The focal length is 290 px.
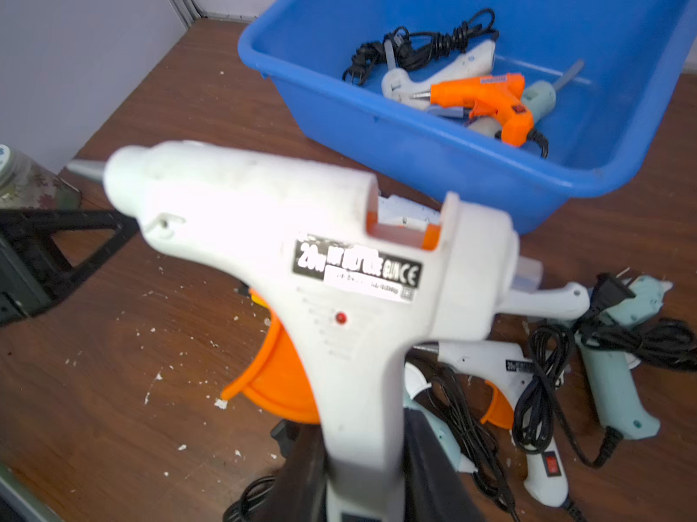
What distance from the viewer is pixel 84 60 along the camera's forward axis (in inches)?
21.30

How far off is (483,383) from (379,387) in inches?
9.74

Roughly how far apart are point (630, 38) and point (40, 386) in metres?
0.769

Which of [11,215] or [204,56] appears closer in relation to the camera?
[11,215]

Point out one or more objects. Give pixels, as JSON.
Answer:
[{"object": "orange trigger", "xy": [288, 379]}]

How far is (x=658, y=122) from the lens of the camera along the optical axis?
0.672ft

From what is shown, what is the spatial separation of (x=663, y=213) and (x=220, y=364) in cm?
49.7

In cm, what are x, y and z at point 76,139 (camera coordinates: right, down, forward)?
(-51.2, -21.4, 56.2)

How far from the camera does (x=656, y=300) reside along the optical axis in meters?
0.253

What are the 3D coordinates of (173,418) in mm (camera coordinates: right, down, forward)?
(-180, 152, 304)

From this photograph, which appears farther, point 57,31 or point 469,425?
point 57,31

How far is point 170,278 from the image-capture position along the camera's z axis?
381 mm

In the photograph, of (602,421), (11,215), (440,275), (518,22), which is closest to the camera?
(440,275)

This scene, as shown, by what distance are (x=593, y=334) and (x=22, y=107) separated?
824 millimetres

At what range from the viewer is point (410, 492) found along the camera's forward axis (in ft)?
0.242

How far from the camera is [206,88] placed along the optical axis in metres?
0.569

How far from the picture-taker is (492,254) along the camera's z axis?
6.0cm

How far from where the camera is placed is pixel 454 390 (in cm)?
25.6
